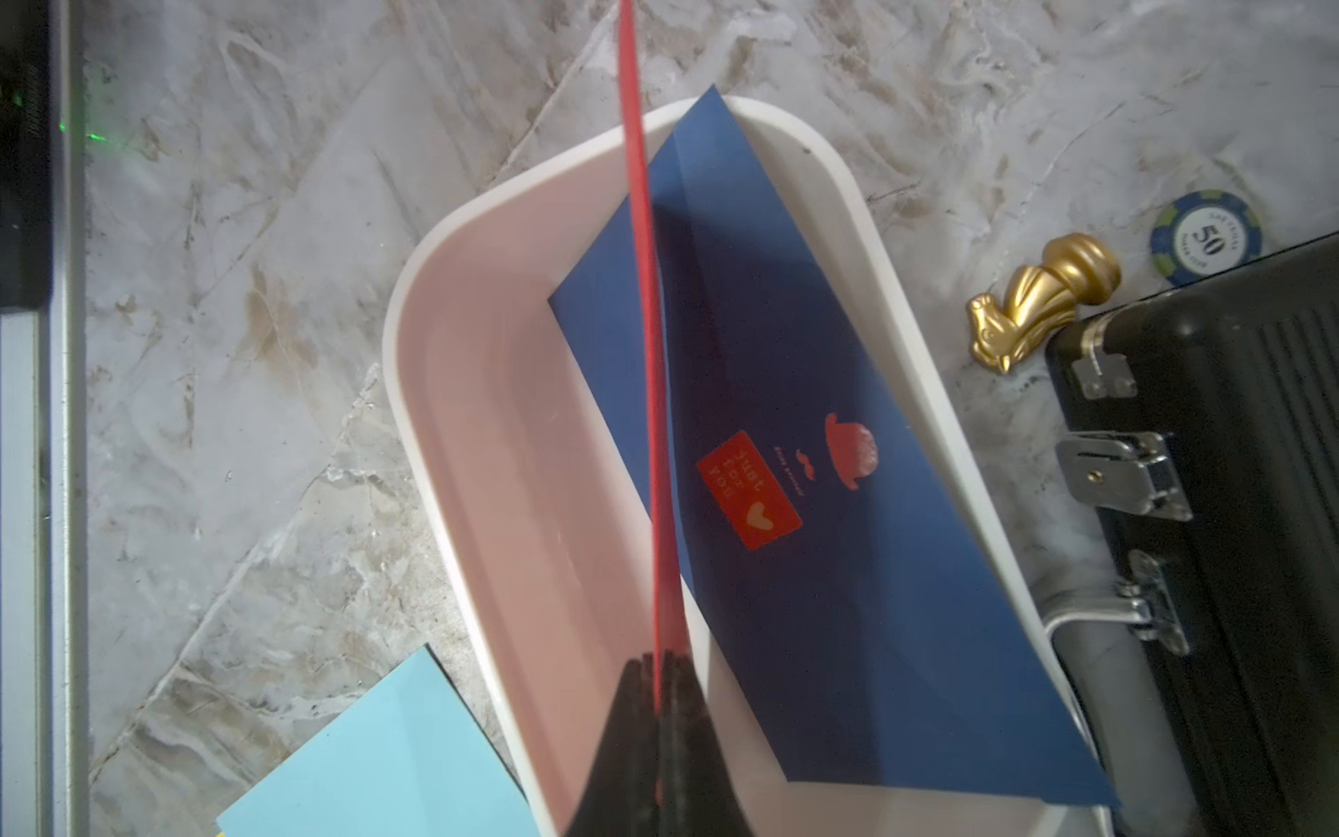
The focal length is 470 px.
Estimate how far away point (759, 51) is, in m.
0.215
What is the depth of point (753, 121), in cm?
14.6
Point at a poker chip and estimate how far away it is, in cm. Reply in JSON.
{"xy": [1206, 236], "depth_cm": 19.4}
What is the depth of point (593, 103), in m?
0.221
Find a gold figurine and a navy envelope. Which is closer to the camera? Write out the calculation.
Gold figurine: pixel (1035, 305), depth ~ 18.6 cm
Navy envelope: pixel (798, 543), depth ~ 15.8 cm
Compare the depths: 15.8 < 18.6
Closer: navy envelope
